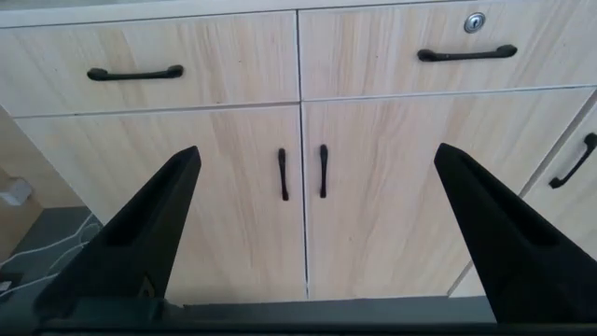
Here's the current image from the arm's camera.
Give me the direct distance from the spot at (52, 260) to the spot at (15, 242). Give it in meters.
Approximately 0.198 m.
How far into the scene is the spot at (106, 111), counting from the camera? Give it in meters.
Approximately 0.454 m.
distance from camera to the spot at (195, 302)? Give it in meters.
Approximately 1.098 m.
